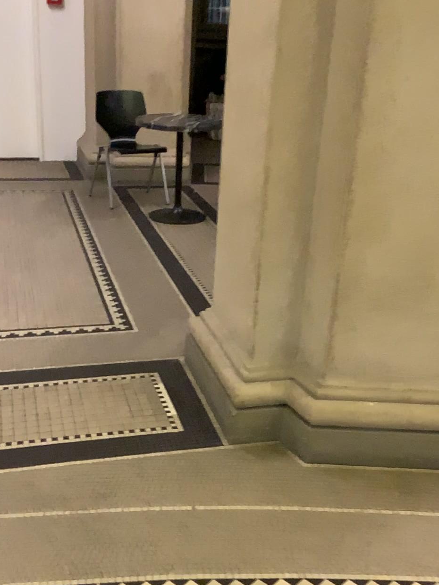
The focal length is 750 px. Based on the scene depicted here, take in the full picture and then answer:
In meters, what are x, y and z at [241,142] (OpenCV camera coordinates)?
(0.08, -0.51, 2.57)

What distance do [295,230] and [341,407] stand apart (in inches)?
24.7

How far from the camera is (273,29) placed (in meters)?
2.44

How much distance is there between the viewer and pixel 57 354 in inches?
130

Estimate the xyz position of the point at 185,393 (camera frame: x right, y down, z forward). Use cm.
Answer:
(-14, 41, 304)

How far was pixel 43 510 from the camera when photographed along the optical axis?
2.29m

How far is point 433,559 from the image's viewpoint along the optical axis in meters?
2.19

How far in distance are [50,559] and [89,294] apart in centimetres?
206

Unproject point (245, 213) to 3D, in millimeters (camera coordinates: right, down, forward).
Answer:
(89, -276, 2619)

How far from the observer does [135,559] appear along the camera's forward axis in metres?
2.10

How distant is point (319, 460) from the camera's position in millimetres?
2656

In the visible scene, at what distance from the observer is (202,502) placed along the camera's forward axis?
93.8 inches

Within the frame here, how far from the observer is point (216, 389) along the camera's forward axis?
115 inches

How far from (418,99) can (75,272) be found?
8.23 ft

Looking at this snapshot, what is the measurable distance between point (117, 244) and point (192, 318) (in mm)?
1597

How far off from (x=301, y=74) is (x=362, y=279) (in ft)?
2.27

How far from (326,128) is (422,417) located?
1028mm

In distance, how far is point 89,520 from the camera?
2.25 meters
